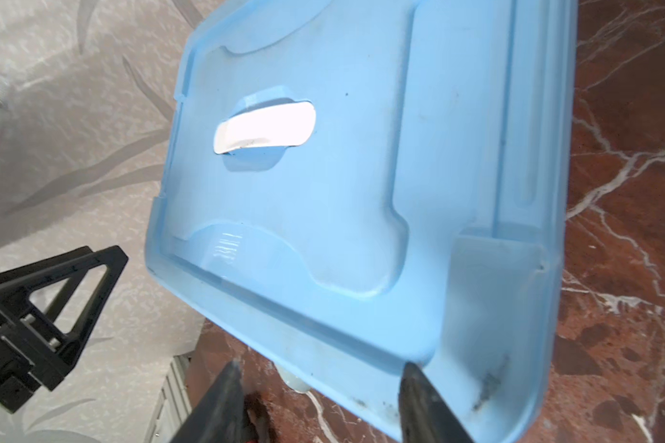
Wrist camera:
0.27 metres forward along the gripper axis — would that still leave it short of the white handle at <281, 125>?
No.

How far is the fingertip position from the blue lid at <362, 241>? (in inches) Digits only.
2.4

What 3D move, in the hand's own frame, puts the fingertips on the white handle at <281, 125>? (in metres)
0.019 to the left / 0.031 up / 0.134 forward

